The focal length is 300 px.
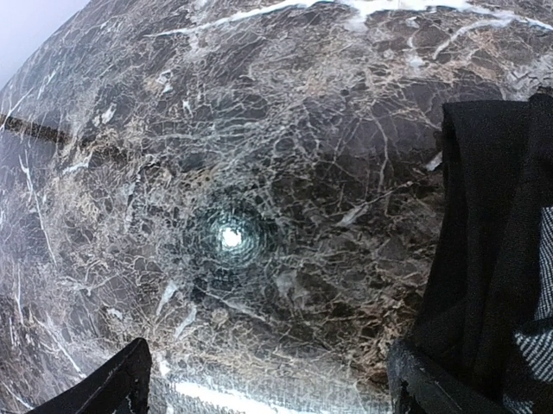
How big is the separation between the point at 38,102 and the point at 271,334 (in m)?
0.335

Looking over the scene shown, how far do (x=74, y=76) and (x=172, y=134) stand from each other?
0.532 feet

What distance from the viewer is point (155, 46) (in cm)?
16.4

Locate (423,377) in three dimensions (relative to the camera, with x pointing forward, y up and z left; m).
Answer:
(0.067, -0.048, -0.044)

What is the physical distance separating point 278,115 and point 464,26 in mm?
94

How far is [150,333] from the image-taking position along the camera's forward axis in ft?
0.471

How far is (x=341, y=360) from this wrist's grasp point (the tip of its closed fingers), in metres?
0.031

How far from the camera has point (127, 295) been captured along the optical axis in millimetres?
153

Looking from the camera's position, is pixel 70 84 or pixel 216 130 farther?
pixel 70 84

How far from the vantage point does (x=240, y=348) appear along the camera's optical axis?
121 millimetres

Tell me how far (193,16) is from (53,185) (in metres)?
0.175

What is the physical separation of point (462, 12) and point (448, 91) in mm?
44

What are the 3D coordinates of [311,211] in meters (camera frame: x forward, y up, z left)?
(0.114, -0.002, -0.017)

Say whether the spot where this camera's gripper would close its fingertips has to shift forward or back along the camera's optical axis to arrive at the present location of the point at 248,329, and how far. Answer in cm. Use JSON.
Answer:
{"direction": "forward", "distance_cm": 2.7}

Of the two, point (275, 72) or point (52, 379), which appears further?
point (52, 379)

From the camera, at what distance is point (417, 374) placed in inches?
2.77

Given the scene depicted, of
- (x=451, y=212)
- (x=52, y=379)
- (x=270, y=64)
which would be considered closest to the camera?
(x=451, y=212)

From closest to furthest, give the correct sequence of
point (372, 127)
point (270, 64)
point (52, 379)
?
point (372, 127) < point (270, 64) < point (52, 379)

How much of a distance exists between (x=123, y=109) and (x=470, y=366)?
22.5 cm

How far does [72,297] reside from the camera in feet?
0.590

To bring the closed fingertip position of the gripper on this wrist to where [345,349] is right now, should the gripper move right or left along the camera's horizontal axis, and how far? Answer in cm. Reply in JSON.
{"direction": "right", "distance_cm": 2.9}

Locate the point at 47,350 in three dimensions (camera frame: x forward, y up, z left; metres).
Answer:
(0.200, -0.133, 0.206)

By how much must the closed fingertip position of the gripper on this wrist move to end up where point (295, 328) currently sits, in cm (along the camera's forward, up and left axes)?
(1.8, 0.3, -1.0)

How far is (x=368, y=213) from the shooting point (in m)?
0.105

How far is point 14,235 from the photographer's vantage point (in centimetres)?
24.4

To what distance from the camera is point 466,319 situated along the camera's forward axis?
0.081m

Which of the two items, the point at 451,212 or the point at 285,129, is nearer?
the point at 451,212
